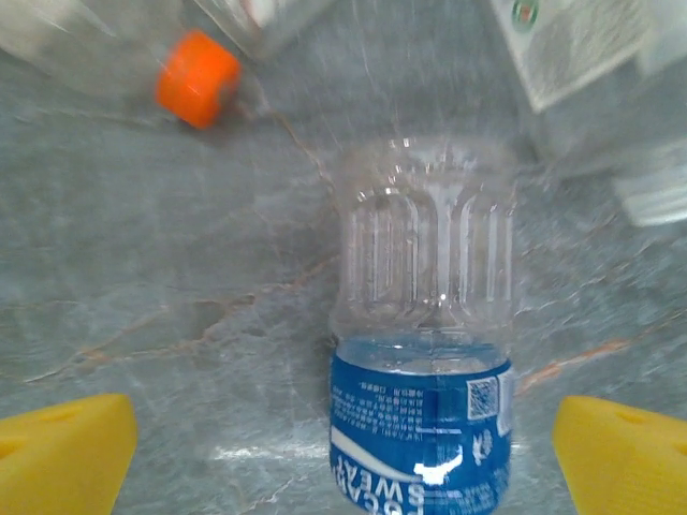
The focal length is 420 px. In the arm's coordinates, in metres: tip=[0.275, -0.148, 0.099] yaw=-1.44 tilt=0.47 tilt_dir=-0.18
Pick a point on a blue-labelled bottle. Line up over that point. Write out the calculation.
Blue-labelled bottle: pixel (421, 279)
Where the gripper would land: (314, 339)
Error right in the picture ≈ 0.029 m
Error up in the picture ≈ 0.027 m
Picture right, in the arm's axes = (cos(yaw), sin(yaw)) = (cos(-1.44), sin(-1.44)) = (0.130, -0.991)
Picture up, in the arm's axes = (-sin(yaw), cos(yaw)) = (0.991, 0.130)
Move = error right × picture right + error up × picture up = 0.029 × (0.130, -0.991) + 0.027 × (0.991, 0.130) = (0.031, -0.025) m
Goal = tip + move = (0.275, -0.148) + (0.031, -0.025) = (0.306, -0.173) m
Length of the move = √(0.031² + (-0.025)²) = 0.040 m
Already lined up (within 0.02 m)? 0.040 ≥ 0.02, so no
